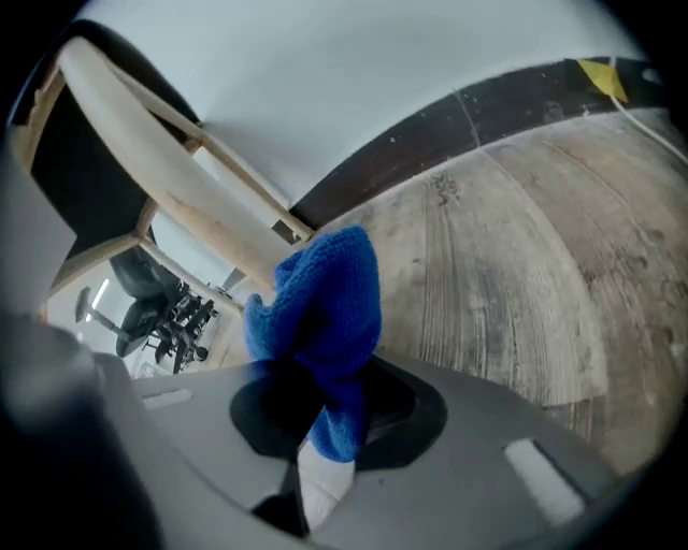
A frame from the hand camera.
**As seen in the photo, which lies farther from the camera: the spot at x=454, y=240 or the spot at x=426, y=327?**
The spot at x=454, y=240

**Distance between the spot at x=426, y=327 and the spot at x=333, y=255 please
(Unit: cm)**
8.0 cm

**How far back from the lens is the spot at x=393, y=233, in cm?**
18.5 cm

